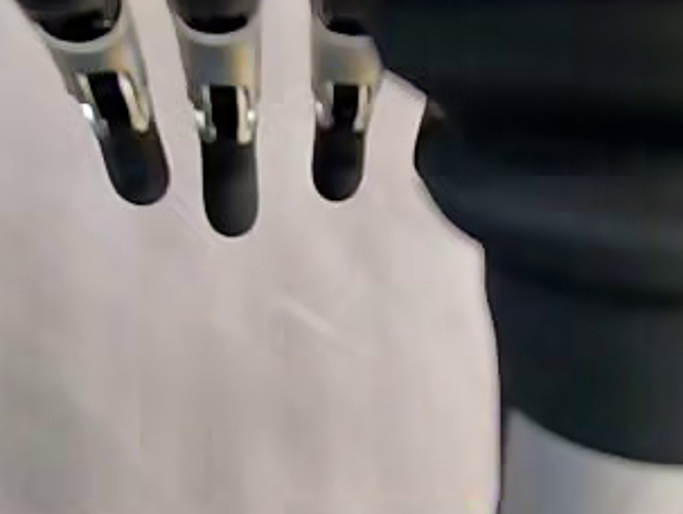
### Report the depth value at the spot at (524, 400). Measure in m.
Roughly 0.088 m from the viewpoint.

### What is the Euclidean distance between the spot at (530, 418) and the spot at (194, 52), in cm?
Somewhere around 11.7 cm.

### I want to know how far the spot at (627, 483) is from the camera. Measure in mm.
I'd estimate 99 mm.

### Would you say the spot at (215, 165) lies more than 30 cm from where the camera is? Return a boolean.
False

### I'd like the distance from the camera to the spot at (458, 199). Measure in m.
It's 0.061 m away.

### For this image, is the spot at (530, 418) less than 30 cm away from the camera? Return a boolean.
True

